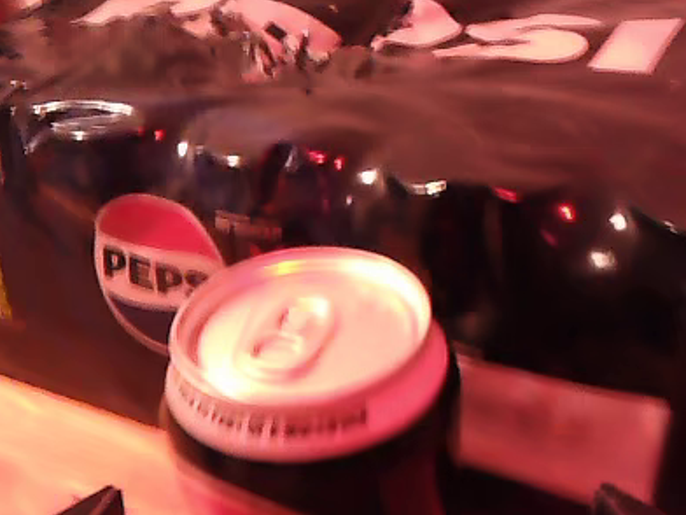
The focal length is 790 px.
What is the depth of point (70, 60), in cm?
31.2
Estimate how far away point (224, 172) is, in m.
0.236
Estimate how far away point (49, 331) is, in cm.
31.2
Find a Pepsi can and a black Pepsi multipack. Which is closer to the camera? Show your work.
Pepsi can: pixel (312, 388), depth: about 14.8 cm
Black Pepsi multipack: pixel (623, 165), depth: about 20.0 cm
Depths: 14.8 < 20.0
Closer: Pepsi can
